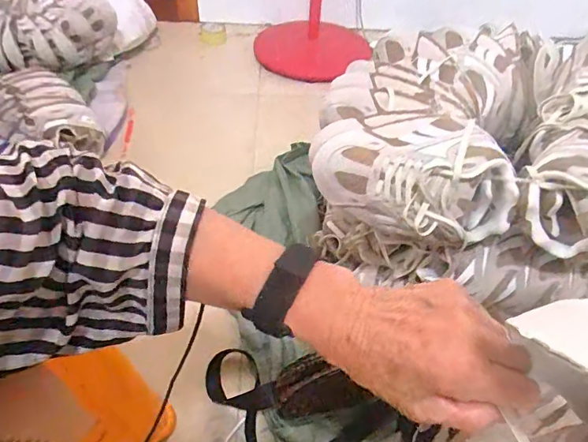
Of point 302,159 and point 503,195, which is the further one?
point 302,159

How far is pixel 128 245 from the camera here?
0.280m

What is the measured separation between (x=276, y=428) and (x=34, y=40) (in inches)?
53.41

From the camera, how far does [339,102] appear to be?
0.699m

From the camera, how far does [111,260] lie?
0.280 m

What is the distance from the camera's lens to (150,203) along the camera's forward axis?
0.944ft

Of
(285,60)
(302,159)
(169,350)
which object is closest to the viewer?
(169,350)

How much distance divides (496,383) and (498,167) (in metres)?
0.394

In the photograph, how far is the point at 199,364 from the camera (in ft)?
2.664

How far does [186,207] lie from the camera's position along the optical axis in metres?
0.292

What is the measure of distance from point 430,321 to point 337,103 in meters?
0.504

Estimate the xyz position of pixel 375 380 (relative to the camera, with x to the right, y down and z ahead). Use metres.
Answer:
(0.048, 0.094, 0.267)

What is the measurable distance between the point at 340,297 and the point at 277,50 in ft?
4.801

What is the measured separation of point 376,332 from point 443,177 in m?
0.347

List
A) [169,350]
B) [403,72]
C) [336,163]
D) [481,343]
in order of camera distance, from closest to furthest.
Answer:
1. [481,343]
2. [336,163]
3. [403,72]
4. [169,350]

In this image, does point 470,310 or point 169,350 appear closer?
point 470,310

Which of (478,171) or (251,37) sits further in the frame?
(251,37)

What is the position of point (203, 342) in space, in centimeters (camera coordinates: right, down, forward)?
(-16.3, 21.9, 82.4)

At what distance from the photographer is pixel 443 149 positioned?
57.2 cm

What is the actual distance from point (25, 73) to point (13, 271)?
3.902 feet

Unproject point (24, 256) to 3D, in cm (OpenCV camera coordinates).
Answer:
(-14.6, 1.9, 24.7)

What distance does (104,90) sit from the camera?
5.139ft

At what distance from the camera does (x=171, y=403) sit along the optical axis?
77.3cm
